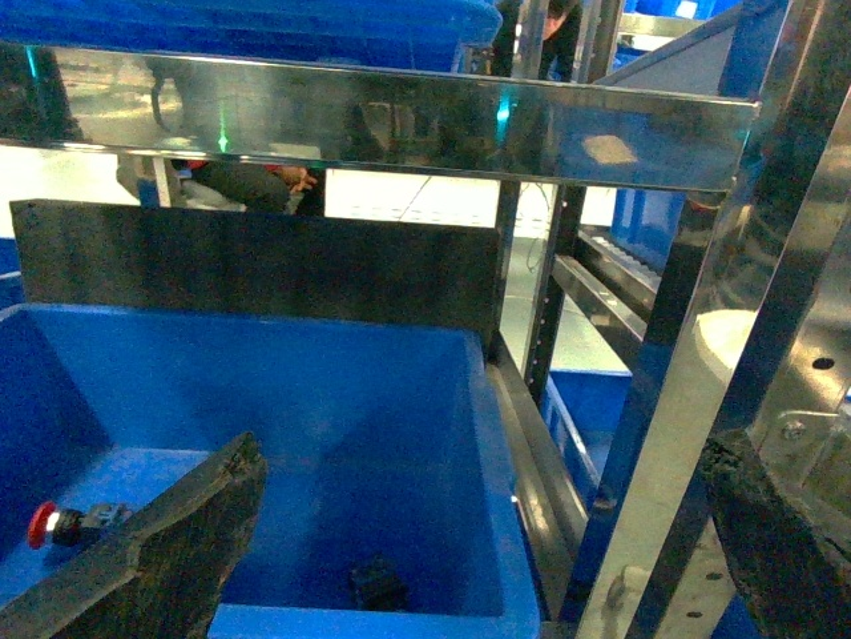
**Give the vertical distance between the gripper's pointing direction and the large blue container @ 400,33 in the hand-mounted camera view. Report lengths in metres.**
0.06 up

**How much reach is still needed along the approach axis to get level with the large blue container @ 400,33? Report lengths in metres. Leave out the unit.**
0.19

**For alignment with the large blue container @ 400,33, is a rightward move of the end effector required?**
No.

